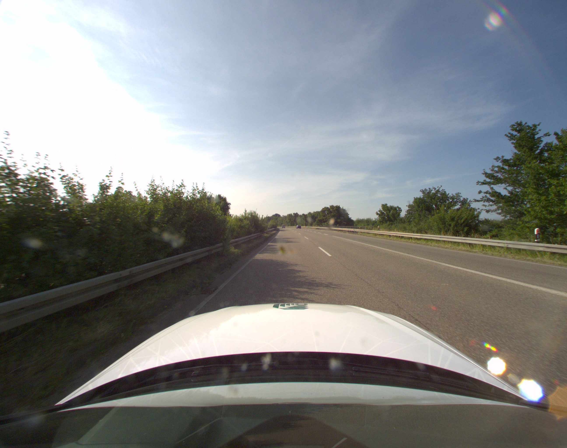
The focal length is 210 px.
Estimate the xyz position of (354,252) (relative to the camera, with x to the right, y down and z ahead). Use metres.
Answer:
(3.51, 1.56, 11.14)

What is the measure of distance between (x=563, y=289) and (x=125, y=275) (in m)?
9.12

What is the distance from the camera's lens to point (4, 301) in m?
2.47

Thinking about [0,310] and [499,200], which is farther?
[499,200]

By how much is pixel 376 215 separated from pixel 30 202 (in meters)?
37.4

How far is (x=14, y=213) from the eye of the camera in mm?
2589

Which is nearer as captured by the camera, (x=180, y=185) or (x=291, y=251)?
(x=180, y=185)

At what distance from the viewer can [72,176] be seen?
4625 millimetres

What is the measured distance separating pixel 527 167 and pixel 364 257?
1361 cm

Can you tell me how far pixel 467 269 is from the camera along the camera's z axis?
6.89m

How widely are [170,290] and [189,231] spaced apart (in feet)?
6.82

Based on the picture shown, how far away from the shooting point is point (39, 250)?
2594 mm

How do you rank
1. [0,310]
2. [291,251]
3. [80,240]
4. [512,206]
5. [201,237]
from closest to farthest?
[0,310]
[80,240]
[201,237]
[291,251]
[512,206]

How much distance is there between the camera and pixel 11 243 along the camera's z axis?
2.47 m

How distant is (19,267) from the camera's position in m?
2.43

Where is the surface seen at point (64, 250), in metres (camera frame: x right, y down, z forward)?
(-3.12, 0.38, 2.98)

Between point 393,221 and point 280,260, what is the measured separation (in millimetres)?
31005

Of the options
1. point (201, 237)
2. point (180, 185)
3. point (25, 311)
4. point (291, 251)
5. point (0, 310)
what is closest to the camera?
point (0, 310)

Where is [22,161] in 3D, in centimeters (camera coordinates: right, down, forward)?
(-382, -87, 306)

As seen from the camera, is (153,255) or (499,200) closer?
(153,255)

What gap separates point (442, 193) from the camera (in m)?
28.0

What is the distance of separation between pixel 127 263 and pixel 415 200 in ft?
105

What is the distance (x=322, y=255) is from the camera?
413 inches
